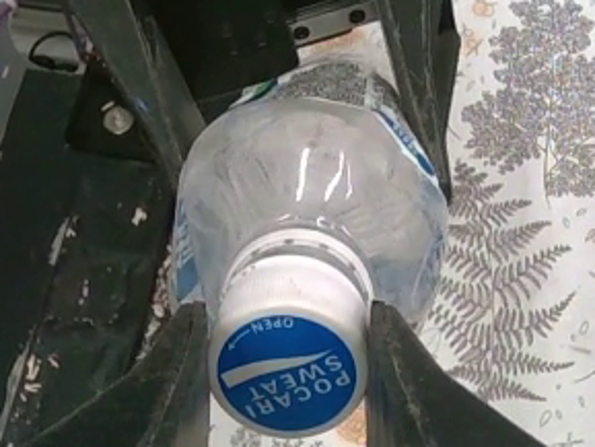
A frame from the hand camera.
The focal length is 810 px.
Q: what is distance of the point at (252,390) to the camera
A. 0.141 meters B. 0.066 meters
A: A.
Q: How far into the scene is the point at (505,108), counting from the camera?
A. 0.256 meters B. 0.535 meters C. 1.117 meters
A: B.
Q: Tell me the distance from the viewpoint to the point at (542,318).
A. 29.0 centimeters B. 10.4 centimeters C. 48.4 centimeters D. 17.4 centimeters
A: C.
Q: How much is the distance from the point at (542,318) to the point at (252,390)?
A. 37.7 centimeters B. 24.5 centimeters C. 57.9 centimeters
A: A.
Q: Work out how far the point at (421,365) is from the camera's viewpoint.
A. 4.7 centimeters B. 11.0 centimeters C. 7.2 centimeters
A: B.
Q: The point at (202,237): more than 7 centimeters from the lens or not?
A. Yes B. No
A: A.
